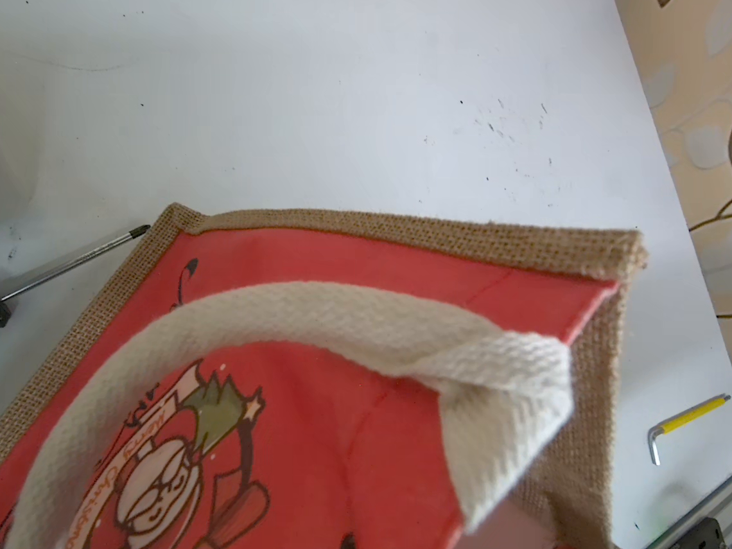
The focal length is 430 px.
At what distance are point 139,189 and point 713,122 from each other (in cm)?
75.3

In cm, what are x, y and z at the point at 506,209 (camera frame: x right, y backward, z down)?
(15.7, -48.6, -6.5)

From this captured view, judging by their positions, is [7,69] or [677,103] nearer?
[7,69]

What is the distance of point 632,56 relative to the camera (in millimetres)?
667

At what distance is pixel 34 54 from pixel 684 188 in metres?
0.81

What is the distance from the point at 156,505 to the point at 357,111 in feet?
1.24

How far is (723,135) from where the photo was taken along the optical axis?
62.4 centimetres

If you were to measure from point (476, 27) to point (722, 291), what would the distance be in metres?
0.52

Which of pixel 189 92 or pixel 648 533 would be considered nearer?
pixel 189 92

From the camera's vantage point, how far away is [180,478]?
130 millimetres

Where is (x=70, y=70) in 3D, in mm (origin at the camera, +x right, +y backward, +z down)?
(-219, -338, -139)

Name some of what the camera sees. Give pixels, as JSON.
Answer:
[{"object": "whitish handle", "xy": [225, 325]}]

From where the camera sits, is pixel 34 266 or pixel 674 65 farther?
pixel 674 65

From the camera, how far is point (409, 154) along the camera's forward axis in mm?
448

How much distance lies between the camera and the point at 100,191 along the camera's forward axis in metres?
0.33

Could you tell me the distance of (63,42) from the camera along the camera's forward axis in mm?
342

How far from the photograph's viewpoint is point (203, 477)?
12.4 cm

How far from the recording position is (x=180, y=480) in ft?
0.42
